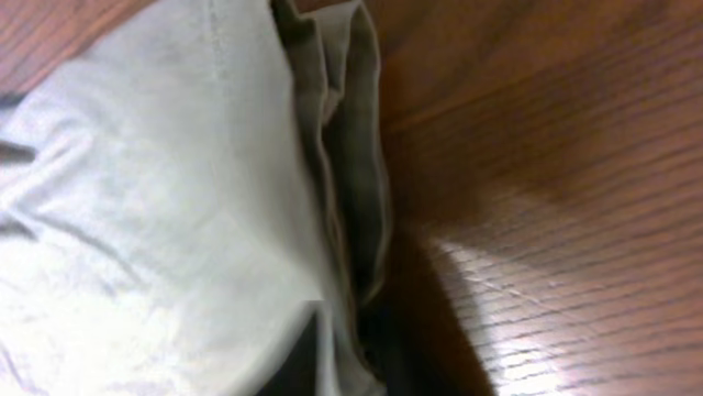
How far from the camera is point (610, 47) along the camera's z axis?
91 millimetres

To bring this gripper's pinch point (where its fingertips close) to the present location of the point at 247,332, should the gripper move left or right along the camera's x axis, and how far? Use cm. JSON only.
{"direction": "left", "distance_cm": 4.0}

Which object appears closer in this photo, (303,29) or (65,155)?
(303,29)

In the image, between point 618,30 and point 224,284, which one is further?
point 224,284

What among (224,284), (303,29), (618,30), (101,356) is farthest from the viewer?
(101,356)

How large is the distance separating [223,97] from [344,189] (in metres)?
0.05

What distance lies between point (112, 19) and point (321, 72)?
0.10m

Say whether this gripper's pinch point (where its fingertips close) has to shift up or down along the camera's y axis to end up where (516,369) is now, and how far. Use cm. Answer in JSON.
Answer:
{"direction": "down", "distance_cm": 2.2}

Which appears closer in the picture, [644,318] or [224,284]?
[644,318]

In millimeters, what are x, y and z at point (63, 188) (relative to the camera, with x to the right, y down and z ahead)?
(-131, -4, 162)

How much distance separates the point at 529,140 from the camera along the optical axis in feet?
0.33

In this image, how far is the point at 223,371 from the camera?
0.15 m

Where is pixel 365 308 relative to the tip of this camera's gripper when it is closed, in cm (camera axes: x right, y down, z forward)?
(0.6, 0.4, 2.9)

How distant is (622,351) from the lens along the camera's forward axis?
0.10m

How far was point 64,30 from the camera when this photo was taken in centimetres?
15.1

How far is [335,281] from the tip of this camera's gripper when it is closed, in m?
0.02

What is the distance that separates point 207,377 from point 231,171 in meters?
0.10

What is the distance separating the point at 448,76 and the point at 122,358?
0.657 ft

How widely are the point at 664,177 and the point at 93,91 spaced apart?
197mm

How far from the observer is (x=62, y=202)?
165 mm

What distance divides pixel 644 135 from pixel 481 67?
0.05 m

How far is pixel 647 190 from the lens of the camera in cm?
9.5

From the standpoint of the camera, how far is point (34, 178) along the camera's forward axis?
0.17m

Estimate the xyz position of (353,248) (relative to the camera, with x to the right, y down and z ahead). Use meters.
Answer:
(0.002, 0.017, 0.120)

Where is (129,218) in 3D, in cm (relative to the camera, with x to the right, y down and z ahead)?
(-9.4, 0.9, 15.3)

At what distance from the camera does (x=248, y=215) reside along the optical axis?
0.13m

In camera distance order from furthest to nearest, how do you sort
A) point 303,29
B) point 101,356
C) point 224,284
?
point 101,356
point 224,284
point 303,29
